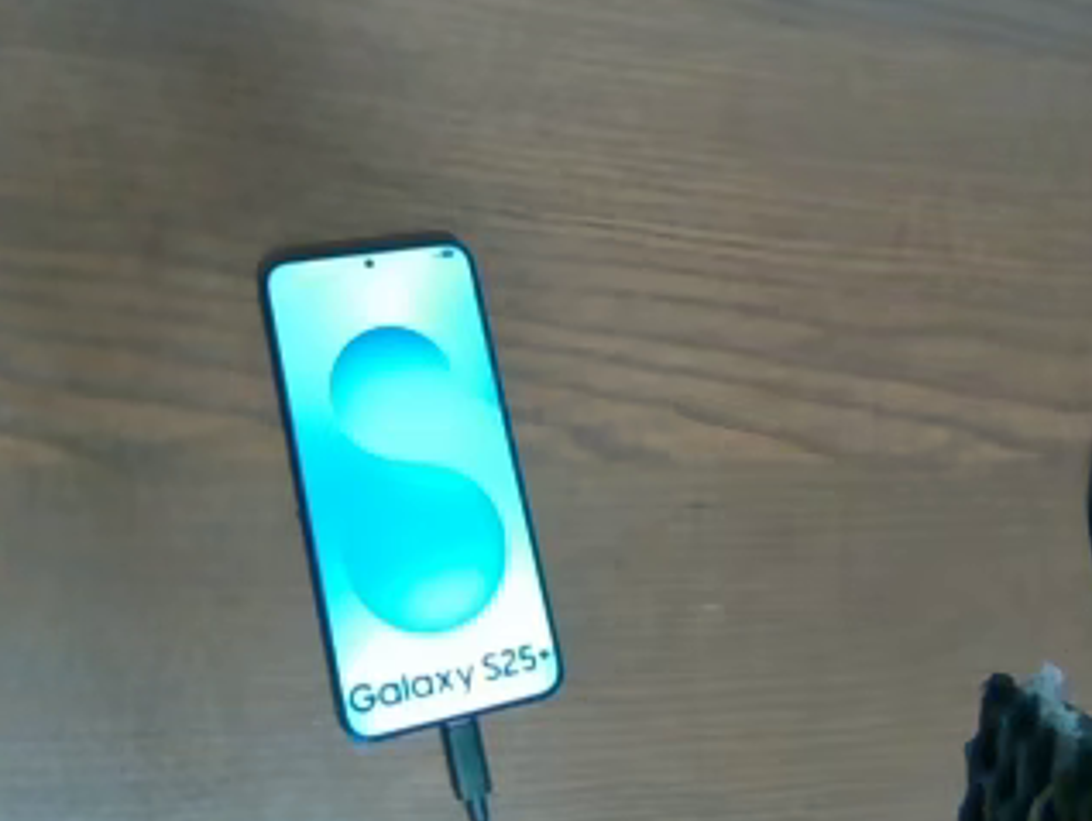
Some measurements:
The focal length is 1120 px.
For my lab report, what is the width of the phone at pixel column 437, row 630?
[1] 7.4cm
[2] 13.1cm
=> 1
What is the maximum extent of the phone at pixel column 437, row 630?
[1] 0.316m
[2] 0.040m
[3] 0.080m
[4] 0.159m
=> 4
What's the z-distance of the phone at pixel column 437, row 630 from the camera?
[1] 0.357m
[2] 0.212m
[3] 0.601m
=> 1
